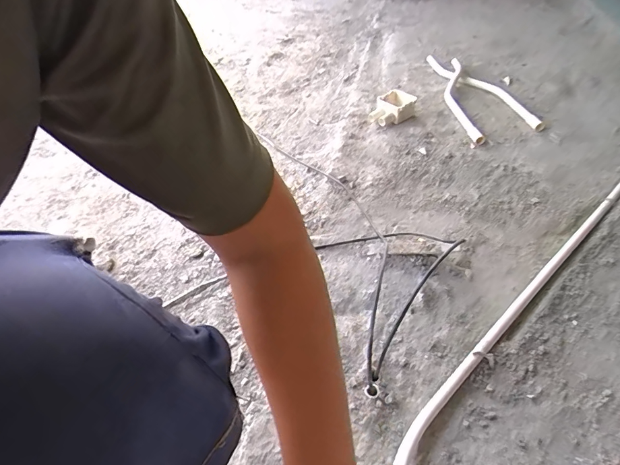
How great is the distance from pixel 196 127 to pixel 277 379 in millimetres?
193

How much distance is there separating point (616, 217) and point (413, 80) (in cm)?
72.1

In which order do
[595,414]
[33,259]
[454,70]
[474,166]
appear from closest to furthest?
[33,259] → [595,414] → [474,166] → [454,70]

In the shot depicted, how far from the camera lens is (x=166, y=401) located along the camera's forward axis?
0.558ft

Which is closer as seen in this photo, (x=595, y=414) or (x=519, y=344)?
(x=595, y=414)

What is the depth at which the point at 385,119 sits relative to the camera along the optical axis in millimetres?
1041

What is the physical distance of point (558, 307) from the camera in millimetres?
595

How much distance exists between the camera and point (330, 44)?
5.325 ft

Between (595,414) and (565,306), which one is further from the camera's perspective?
(565,306)

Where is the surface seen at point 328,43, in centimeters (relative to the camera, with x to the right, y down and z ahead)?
(8.0, -81.6, 164.3)

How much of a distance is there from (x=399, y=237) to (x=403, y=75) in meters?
0.731

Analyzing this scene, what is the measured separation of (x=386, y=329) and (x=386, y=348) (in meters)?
0.031

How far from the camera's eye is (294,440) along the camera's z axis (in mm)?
289

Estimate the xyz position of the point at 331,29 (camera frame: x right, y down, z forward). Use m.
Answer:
(0.106, -0.981, 1.838)

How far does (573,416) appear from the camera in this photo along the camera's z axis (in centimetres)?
49.0

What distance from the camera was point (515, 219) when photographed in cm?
74.9

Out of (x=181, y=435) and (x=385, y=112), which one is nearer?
(x=181, y=435)

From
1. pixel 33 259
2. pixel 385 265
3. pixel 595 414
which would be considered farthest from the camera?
pixel 385 265

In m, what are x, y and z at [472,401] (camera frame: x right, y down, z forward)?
(0.218, 0.228, 0.511)

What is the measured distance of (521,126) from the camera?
96.4 centimetres

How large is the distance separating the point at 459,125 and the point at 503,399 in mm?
706

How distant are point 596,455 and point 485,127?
75.0 centimetres

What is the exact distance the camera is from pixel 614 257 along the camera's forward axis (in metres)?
0.657
